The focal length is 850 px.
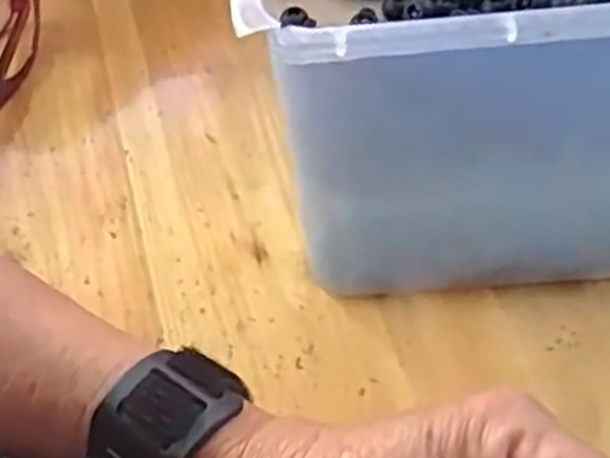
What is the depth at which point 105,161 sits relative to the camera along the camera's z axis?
16.04 inches

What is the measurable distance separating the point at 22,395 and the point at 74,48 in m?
0.257

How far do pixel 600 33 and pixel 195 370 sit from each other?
0.148 m

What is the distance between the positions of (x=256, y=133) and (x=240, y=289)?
0.095m

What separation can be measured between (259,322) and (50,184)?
128mm

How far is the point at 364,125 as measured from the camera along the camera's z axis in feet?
0.881

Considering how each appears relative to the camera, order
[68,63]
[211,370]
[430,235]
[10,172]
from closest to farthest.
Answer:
[211,370] → [430,235] → [10,172] → [68,63]

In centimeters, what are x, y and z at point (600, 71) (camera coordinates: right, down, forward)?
(8.3, -4.4, 25.3)

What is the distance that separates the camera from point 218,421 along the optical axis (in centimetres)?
24.5

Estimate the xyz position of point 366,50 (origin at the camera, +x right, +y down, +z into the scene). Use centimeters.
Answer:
(1.6, -4.8, 23.4)

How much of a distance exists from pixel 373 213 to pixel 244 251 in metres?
0.077

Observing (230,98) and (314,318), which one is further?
(230,98)

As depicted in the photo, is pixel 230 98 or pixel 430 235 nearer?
pixel 430 235

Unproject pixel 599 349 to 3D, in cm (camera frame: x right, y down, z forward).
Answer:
(11.2, 4.6, 33.7)

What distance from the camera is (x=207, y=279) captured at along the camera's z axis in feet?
1.178

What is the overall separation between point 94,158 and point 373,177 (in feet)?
0.561

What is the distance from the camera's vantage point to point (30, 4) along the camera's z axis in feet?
1.552

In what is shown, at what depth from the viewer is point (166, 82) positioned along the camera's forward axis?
0.447 meters

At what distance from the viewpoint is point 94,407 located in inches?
10.01

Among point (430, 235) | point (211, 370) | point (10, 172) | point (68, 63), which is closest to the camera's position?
point (211, 370)

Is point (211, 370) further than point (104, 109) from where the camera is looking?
No

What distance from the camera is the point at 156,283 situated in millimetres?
361

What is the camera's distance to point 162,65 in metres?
0.457
